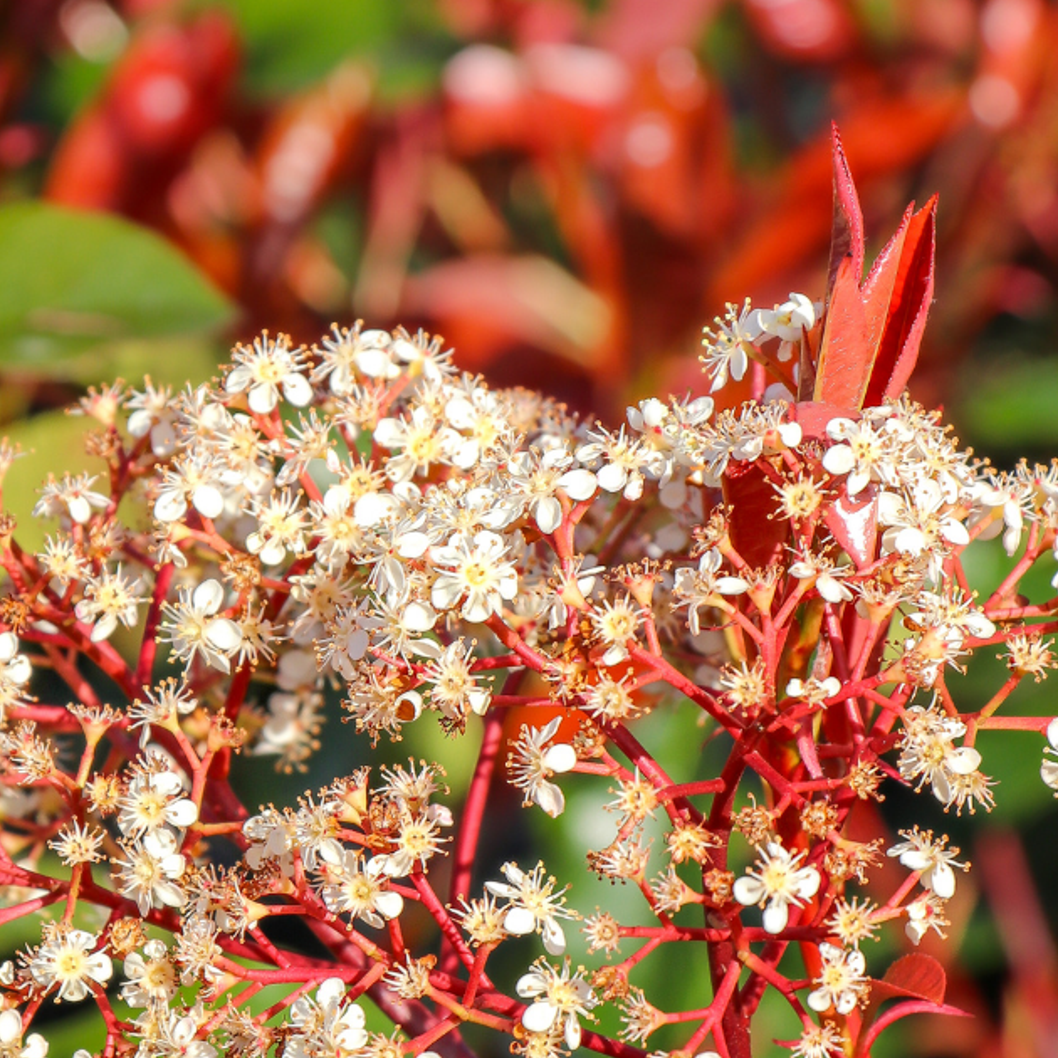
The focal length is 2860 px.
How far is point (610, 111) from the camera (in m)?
0.477
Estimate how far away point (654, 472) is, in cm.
24.4
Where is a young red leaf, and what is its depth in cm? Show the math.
Pixel: (845, 298)
Endpoints: (838, 126), (843, 408)
Apparent span = √((843 - 838)² + (408 - 126)²) = 282 px
Physical span ≈ 2.3 cm
Distance = focal length · physical span / apparent span = 2860 · 2.3 / 282 = 23.3 cm
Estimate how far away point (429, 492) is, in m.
0.243
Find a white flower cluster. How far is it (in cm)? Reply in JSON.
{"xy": [497, 644], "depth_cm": 25.4}
